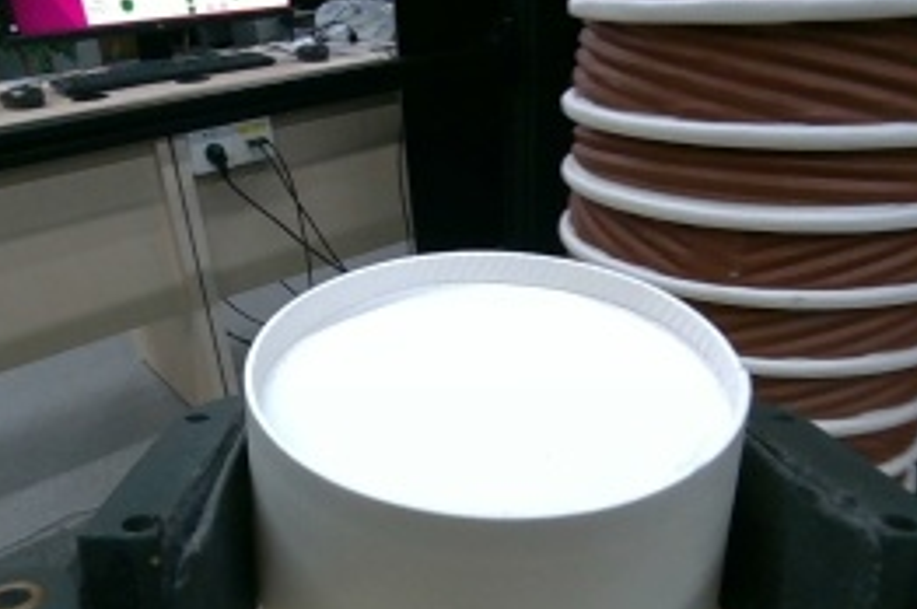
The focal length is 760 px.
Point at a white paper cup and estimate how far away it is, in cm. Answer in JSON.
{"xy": [498, 400], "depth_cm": 8.6}
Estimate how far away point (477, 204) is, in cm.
133.1
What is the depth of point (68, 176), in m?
1.30
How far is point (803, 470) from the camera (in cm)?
8.2
